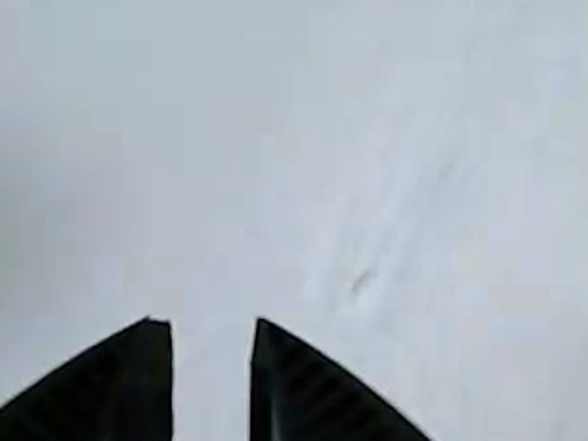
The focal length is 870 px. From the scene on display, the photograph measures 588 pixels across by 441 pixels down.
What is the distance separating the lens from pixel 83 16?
0.302m

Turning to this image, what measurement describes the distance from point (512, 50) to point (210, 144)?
11.2 centimetres

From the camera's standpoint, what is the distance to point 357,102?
30.1 centimetres

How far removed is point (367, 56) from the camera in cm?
30.8

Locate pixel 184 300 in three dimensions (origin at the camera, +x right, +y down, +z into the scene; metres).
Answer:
(-0.034, 0.025, 0.269)

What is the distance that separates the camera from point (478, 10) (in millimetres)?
319

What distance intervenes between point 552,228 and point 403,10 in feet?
0.304

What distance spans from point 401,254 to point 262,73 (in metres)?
0.079

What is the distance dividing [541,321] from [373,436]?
185 millimetres

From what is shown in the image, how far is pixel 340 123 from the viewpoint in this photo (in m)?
0.297

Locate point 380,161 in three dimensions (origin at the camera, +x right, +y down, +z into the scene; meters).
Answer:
(0.029, -0.020, 0.294)

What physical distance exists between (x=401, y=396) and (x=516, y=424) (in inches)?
1.34

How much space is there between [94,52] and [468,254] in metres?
0.144

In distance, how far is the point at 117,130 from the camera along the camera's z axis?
288mm

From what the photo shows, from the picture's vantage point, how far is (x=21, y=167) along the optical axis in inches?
11.00

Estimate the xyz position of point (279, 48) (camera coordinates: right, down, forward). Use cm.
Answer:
(-0.5, -6.1, 30.5)

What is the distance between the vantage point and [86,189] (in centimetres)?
27.9

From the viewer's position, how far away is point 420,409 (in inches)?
10.43
